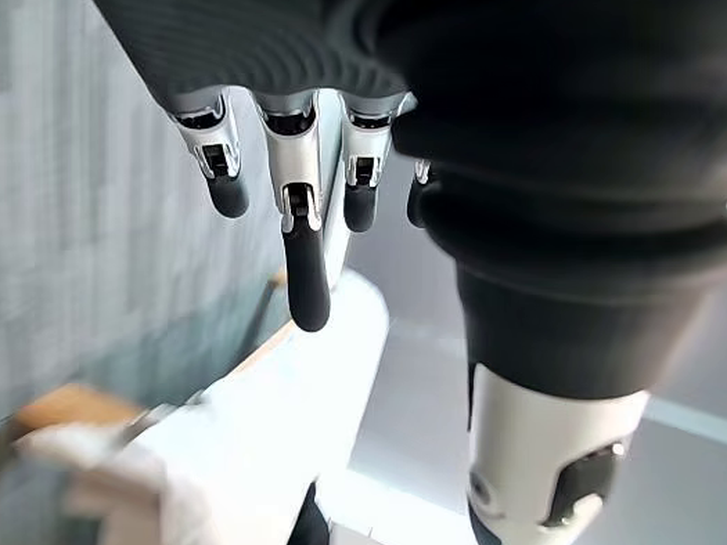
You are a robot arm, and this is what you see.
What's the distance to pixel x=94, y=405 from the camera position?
approximately 81.9 centimetres
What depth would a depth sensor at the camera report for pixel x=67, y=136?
approximately 70.9 centimetres
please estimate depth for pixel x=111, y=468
approximately 71.3 centimetres
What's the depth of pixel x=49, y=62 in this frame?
approximately 65.2 centimetres
